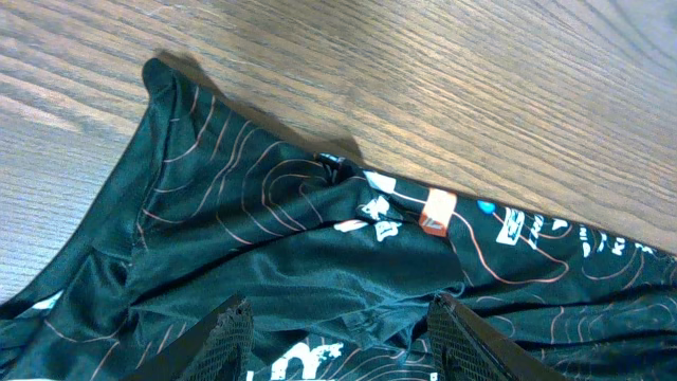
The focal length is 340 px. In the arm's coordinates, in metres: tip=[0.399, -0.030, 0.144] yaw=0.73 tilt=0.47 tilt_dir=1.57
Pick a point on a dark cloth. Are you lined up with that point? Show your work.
Dark cloth: at (229, 215)
Where the gripper would land: (275, 222)
Offset right in the picture ≈ -0.028 m
Offset up in the picture ≈ 0.005 m
Picture right, in the arm's axes = (cos(yaw), sin(yaw)) = (cos(0.73), sin(0.73)) = (0.745, 0.667)
Picture up, in the arm's axes = (-sin(yaw), cos(yaw)) = (-0.667, 0.745)
Move = offset right · picture right + offset up · picture up = -0.028 · (0.745, 0.667) + 0.005 · (-0.667, 0.745) = (-0.024, -0.015) m
Target = tip + move = (0.399, -0.030) + (-0.024, -0.015) = (0.375, -0.045) m
Distance to move = √((-0.024)² + (-0.015)²) = 0.028 m
Lined up (within 0.02 m)? 0.028 ≥ 0.02, so no
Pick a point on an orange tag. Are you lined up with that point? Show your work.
Orange tag: at (440, 204)
Where the gripper would land: (275, 222)
Offset right in the picture ≈ 0.135 m
Offset up in the picture ≈ 0.003 m
Picture right, in the arm's axes = (cos(yaw), sin(yaw)) = (cos(0.73), sin(0.73)) = (0.745, 0.667)
Picture up, in the arm's axes = (-sin(yaw), cos(yaw)) = (-0.667, 0.745)
Move = offset right · picture right + offset up · picture up = 0.135 · (0.745, 0.667) + 0.003 · (-0.667, 0.745) = (0.099, 0.092) m
Target = tip + move = (0.399, -0.030) + (0.099, 0.092) = (0.498, 0.062) m
Distance to move = √(0.099² + 0.092²) = 0.135 m
Lined up (within 0.02 m)? 0.135 ≥ 0.02, so no
